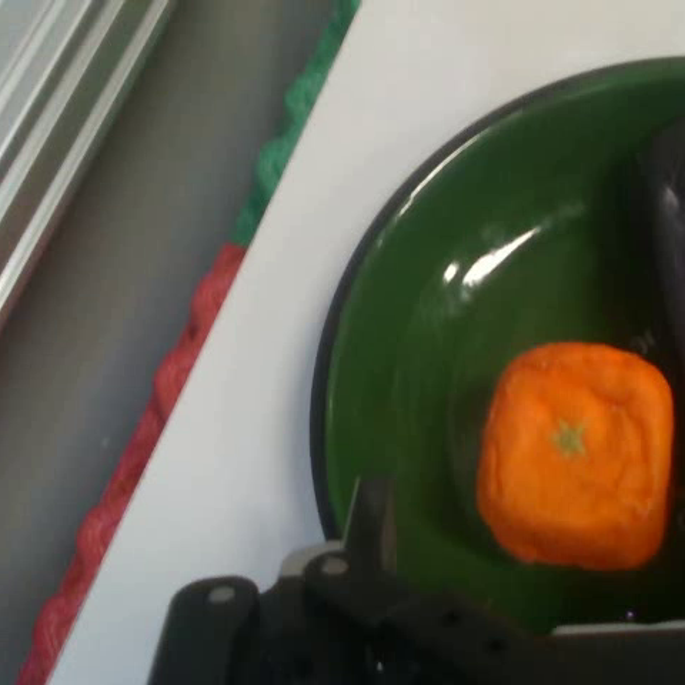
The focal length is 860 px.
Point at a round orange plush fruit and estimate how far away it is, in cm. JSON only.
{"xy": [572, 477], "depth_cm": 21.5}
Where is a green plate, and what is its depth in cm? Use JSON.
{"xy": [503, 253], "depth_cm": 28.3}
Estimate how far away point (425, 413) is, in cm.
26.9
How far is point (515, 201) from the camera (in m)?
0.282
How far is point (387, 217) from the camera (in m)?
0.263
